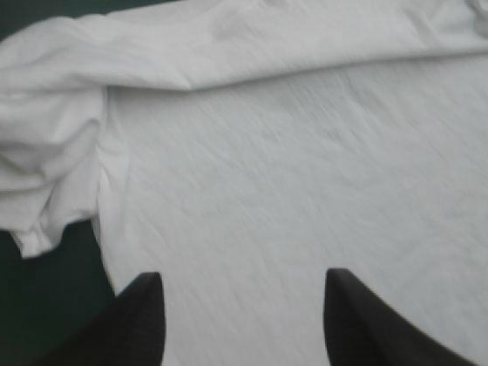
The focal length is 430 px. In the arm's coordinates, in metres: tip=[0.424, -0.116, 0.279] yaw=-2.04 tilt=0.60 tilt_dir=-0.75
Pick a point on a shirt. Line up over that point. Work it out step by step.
Shirt: pixel (315, 157)
Where the gripper would land: (193, 289)
Error right in the picture ≈ 0.102 m
Error up in the picture ≈ 0.104 m
Picture right, in the arm's axes = (cos(yaw), sin(yaw)) = (cos(-2.04), sin(-2.04)) = (-0.452, -0.892)
Picture up, in the arm's axes = (-sin(yaw), cos(yaw)) = (0.892, -0.452)
Move = error right * picture right + error up * picture up = 0.102 * (-0.452, -0.892) + 0.104 * (0.892, -0.452) = (0.047, -0.138) m
Goal = tip + move = (0.424, -0.116) + (0.047, -0.138) = (0.471, -0.254) m
Distance to move = sqrt(0.047^2 + (-0.138)^2) = 0.146 m
Lined up before the move (within 0.02 m)? 0.146 >= 0.02, so no
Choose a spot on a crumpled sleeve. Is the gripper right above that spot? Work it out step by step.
Crumpled sleeve: pixel (27, 157)
Where the gripper would land: (193, 289)
Error right in the picture ≈ -0.120 m
Error up in the picture ≈ 0.099 m
Picture right, in the arm's axes = (cos(yaw), sin(yaw)) = (cos(-2.04), sin(-2.04)) = (-0.452, -0.892)
Picture up, in the arm's axes = (-sin(yaw), cos(yaw)) = (0.892, -0.452)
Move = error right * picture right + error up * picture up = -0.120 * (-0.452, -0.892) + 0.099 * (0.892, -0.452) = (0.143, 0.062) m
Goal = tip + move = (0.424, -0.116) + (0.143, 0.062) = (0.567, -0.054) m
Distance to move = sqrt(0.143^2 + 0.062^2) = 0.156 m
Lined up (within 0.02 m)? 0.156 >= 0.02, so no
